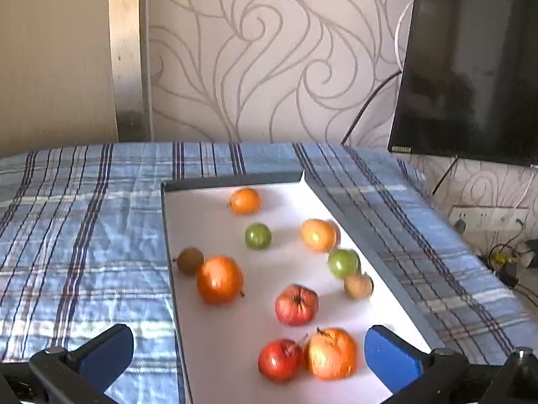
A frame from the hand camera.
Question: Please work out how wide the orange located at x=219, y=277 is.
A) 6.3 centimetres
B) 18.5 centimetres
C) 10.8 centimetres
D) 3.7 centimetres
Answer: D

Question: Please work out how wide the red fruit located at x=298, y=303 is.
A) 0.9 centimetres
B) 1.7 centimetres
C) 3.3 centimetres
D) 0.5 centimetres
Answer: C

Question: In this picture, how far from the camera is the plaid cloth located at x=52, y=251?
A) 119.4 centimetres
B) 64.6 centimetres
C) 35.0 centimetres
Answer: C

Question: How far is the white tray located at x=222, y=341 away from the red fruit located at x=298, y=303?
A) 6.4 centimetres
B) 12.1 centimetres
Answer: A

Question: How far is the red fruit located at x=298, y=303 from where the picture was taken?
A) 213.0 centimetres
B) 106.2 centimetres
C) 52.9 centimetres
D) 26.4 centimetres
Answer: D

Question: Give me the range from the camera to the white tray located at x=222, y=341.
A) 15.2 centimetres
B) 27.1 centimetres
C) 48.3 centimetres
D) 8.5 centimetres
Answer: B

